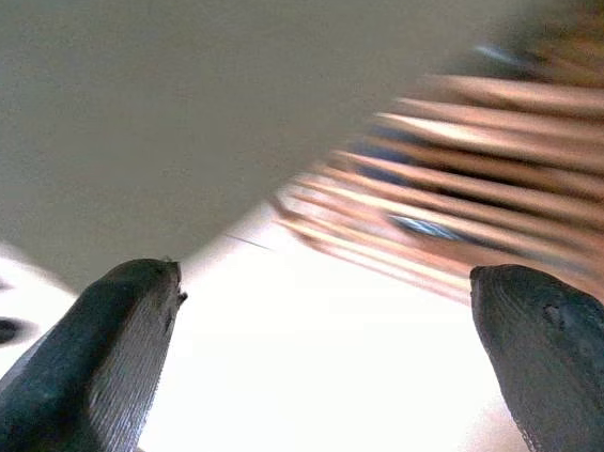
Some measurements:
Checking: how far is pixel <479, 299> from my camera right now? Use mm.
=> Estimated at 97 millimetres.
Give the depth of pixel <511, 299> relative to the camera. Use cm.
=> That's 8.2 centimetres.
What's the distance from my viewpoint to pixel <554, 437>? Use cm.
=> The camera is 7.1 centimetres from pixel <554, 437>.
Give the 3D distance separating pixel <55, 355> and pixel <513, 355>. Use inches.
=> Just about 3.1 inches.
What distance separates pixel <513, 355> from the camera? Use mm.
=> It's roughly 82 millimetres from the lens.
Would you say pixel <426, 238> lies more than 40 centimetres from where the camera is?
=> Yep
